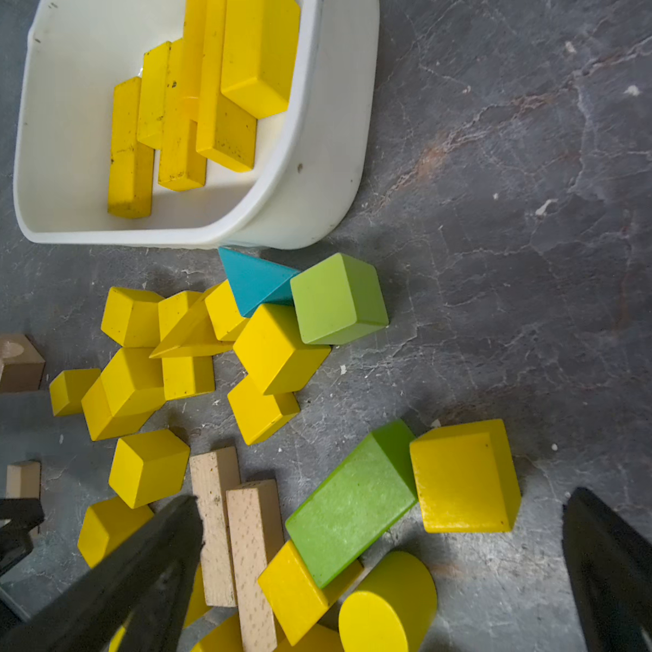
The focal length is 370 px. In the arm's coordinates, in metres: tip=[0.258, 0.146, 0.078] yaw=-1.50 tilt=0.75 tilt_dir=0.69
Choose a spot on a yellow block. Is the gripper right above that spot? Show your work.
Yellow block: pixel (465, 479)
Going straight down, the gripper lands at: (431, 481)
Gap right in the image: about 0.012 m
Gap up in the image: about 0.003 m
Image right, in the arm's axes = (cos(yaw), sin(yaw)) = (cos(-1.50), sin(-1.50)) = (0.071, -0.997)
Image up, in the arm's axes = (-sin(yaw), cos(yaw)) = (0.997, 0.071)
Move = gap right * image right + gap up * image up = 0.012 * (0.071, -0.997) + 0.003 * (0.997, 0.071) = (0.004, -0.012) m
New position = tip + move = (0.258, 0.146) + (0.004, -0.012) = (0.262, 0.134) m
Length of the move = sqrt(0.004^2 + (-0.012)^2) = 0.013 m
Lined up (within 0.02 m)? 0.013 < 0.02, so yes
